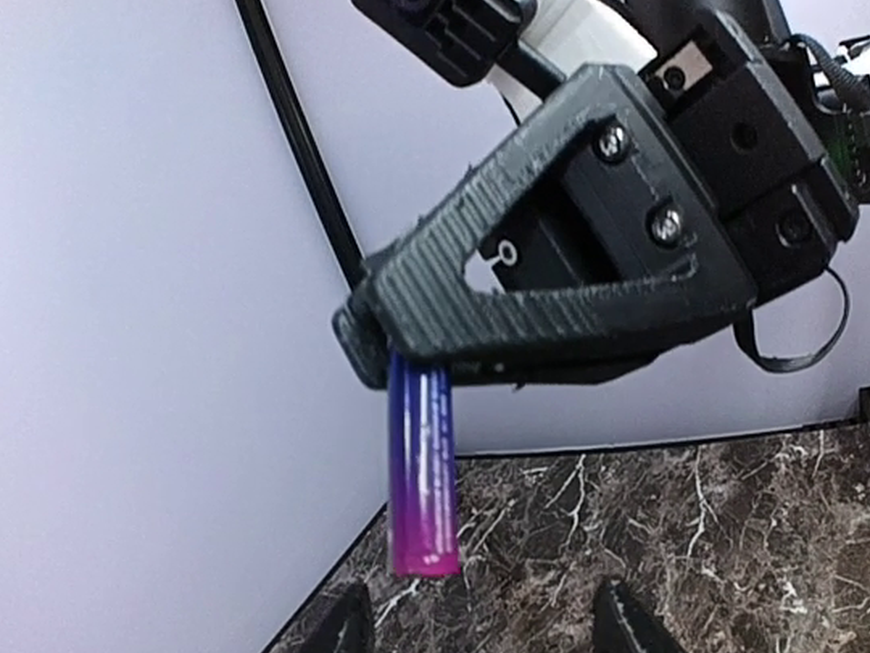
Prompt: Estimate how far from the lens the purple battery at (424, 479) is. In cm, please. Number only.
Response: 7.7

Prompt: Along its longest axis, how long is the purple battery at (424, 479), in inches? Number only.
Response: 1.2

